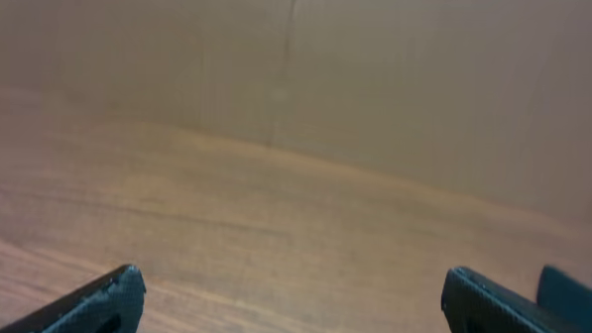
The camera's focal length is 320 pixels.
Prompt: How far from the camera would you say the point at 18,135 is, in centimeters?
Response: 49.9 cm.

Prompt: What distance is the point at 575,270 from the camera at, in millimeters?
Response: The depth is 457 mm.

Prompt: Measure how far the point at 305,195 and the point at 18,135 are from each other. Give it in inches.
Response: I get 18.3 in.

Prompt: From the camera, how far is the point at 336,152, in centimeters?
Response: It's 62.6 cm away.

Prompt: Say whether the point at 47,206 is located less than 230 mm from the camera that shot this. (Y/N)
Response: N

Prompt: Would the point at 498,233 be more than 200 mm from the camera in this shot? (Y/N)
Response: Y

